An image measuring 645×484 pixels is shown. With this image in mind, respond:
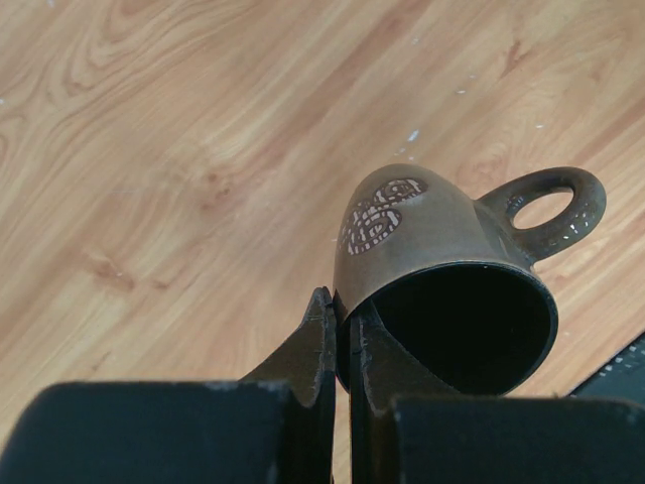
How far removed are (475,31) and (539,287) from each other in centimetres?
19.4

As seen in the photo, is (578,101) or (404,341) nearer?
(404,341)

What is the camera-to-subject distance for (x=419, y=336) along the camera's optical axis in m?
0.160

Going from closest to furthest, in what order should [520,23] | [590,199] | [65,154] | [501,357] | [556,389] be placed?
[590,199]
[501,357]
[520,23]
[65,154]
[556,389]

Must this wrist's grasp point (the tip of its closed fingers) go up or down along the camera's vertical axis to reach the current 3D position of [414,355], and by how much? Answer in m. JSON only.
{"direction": "down", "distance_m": 0.022}

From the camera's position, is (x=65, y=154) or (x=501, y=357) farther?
(x=65, y=154)

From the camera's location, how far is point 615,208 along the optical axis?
271mm

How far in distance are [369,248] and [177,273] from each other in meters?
0.193

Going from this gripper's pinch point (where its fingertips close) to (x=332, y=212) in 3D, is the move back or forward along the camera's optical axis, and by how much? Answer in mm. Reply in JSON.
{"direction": "forward", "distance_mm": 126}

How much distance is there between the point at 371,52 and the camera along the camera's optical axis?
25.4 centimetres

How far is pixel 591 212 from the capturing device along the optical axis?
0.116 metres

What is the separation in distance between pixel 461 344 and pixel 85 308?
0.247 meters

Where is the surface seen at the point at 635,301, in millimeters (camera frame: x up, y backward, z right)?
(-41, -285, 215)

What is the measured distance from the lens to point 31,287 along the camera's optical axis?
289mm

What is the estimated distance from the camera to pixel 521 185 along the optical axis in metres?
0.136

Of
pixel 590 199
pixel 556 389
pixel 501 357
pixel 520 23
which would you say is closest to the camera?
pixel 590 199

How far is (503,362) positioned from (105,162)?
24.8 centimetres

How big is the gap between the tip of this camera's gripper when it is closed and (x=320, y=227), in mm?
132

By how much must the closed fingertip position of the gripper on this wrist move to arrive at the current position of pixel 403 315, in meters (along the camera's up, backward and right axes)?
(-0.009, -0.016, 0.024)

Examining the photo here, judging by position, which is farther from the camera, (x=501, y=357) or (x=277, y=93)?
(x=277, y=93)

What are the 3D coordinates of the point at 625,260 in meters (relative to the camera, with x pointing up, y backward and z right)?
(-0.013, -0.279, 0.203)

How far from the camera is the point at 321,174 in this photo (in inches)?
10.65

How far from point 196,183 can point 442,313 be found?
0.177m

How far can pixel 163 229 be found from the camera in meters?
0.280

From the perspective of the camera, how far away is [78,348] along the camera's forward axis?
0.978 ft

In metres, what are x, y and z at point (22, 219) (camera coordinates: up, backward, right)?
(0.014, -0.279, -0.186)

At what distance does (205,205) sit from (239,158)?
3.6cm
